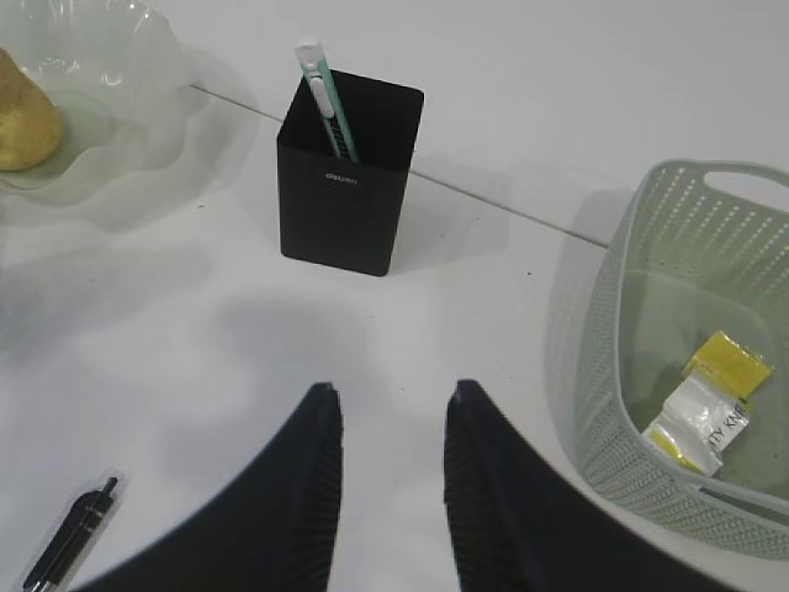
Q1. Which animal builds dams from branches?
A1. Beavers build dams from branches, often adding mud and stones.

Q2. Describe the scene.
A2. A white surface holds a black square holder with a teal and white item in it, and a pale perforated basket containing a yellow and white package. A translucent bowl with a yellow-brown fruit sits at the upper left, and a black pen-like object lies at the lower left. Two dark gripper fingers reach in from the bottom.

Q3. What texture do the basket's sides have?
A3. The basket's sides have a mesh-like pattern of many small holes.

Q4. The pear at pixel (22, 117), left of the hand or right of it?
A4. Left.

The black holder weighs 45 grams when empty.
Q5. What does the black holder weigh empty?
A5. The black holder weighs 45 grams when empty.

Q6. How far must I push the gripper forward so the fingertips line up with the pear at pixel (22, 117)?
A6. 12.1 inches.

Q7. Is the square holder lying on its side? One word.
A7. No

